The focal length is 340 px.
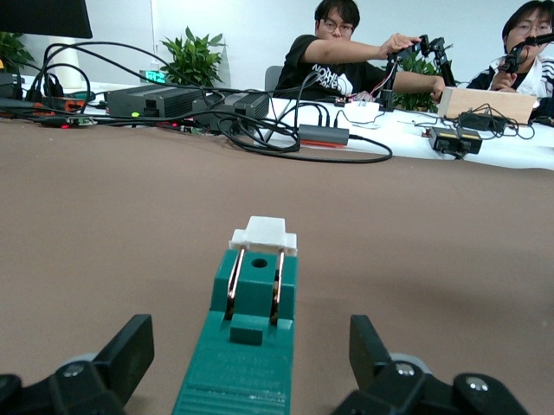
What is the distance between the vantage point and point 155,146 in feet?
1.71

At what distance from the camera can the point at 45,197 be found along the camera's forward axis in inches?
13.21

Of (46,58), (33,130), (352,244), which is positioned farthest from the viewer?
(46,58)

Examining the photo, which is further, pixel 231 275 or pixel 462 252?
pixel 462 252

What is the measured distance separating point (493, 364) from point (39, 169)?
486 mm

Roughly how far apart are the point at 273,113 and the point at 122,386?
0.85 meters

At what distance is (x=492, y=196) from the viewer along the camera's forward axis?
43.4 cm

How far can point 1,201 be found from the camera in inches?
12.64

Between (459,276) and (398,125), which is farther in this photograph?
(398,125)

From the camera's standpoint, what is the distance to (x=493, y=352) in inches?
7.78

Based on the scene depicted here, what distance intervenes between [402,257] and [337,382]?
146mm

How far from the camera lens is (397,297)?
237 mm

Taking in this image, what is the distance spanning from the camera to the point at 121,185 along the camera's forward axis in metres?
0.38

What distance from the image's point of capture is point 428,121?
39.31 inches

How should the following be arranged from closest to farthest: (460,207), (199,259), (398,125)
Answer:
1. (199,259)
2. (460,207)
3. (398,125)

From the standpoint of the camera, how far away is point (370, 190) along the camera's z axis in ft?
1.38

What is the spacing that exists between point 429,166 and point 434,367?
415 millimetres

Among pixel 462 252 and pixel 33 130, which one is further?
pixel 33 130

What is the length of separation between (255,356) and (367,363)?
0.161 ft

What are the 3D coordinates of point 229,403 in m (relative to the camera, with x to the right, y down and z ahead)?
(-0.019, 0.072, 0.126)

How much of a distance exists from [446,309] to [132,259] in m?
0.23

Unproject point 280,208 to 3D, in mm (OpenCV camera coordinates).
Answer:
(1, -3, 355)

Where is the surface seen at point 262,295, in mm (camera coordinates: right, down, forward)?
(-8, 41, 165)
